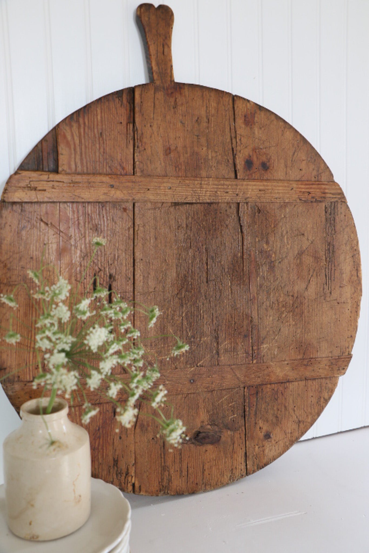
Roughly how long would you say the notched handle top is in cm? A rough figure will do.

11 centimetres.

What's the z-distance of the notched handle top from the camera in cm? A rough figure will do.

103 centimetres.

